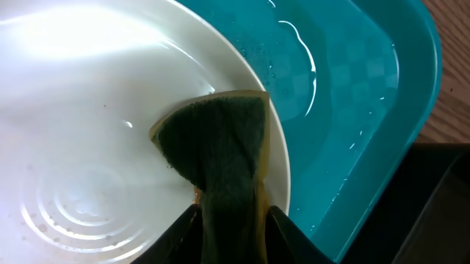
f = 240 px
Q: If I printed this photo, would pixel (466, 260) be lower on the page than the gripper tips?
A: yes
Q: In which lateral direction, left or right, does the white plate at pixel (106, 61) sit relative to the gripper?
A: left
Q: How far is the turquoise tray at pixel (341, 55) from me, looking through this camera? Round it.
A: 14 centimeters
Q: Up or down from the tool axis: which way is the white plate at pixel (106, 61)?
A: up
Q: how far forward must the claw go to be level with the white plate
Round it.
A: 4 centimeters
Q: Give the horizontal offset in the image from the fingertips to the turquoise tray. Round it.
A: 6 centimeters right
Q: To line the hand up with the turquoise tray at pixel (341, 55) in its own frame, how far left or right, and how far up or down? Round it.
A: 6 centimeters right; 5 centimeters up
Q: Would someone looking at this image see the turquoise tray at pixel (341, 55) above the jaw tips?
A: yes
